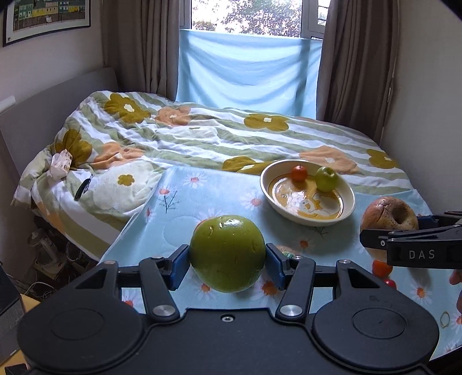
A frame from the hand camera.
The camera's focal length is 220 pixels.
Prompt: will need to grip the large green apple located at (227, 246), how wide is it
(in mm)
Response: Approximately 47 mm

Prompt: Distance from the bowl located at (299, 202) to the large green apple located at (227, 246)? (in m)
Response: Approximately 0.311 m

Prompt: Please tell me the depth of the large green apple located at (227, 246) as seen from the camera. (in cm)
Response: Approximately 12.3 cm

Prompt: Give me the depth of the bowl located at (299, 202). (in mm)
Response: Approximately 400 mm

